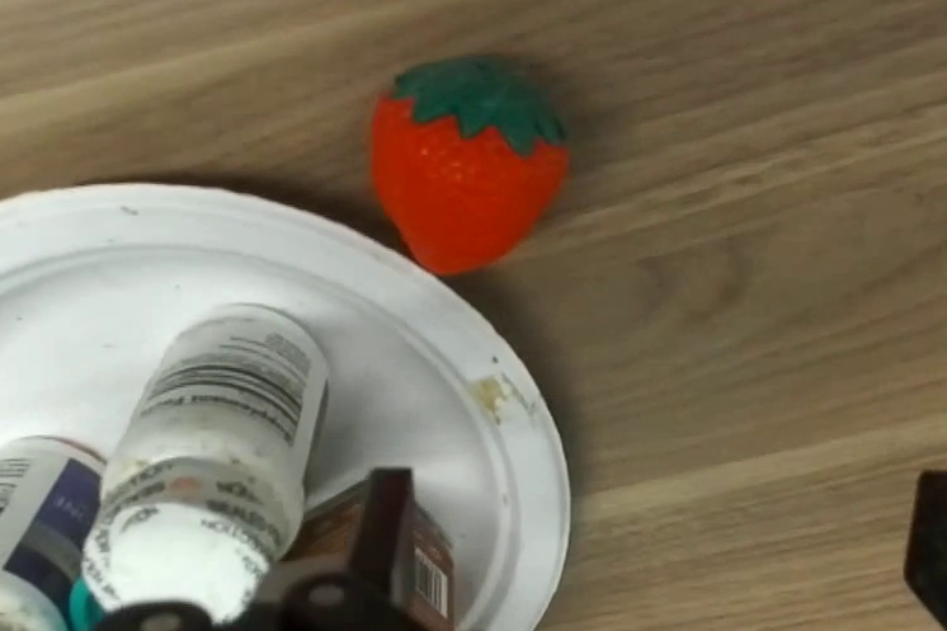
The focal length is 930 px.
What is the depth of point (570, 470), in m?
0.295
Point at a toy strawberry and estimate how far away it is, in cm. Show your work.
Location: (466, 172)
Opposite edges: (410, 69), (521, 240)
Span in the image = sqrt((521 - 410)^2 + (240 - 69)^2) = 204 px
True span: about 4.5 cm
Distance from the camera = focal length * true span / span in the image = 930 * 4.5 / 204 = 20.5 cm
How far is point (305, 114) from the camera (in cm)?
23.4
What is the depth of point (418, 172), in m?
0.203
